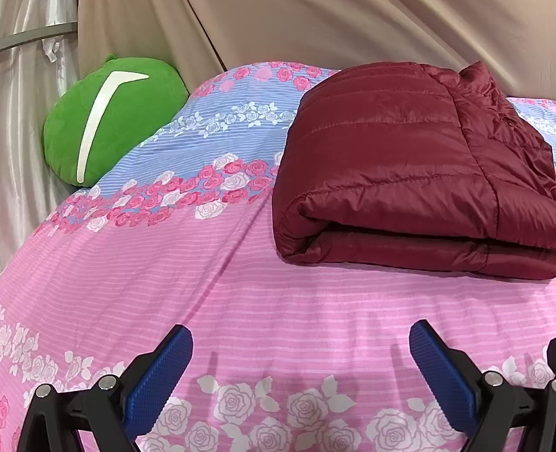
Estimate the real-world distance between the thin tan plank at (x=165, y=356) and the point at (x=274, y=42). I don't see a thin tan plank.
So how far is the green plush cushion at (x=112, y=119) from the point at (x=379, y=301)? roughly 601 mm
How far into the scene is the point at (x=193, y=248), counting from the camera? roughly 235 mm
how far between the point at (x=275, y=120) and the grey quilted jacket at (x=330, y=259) I can't find the grey quilted jacket in this picture.
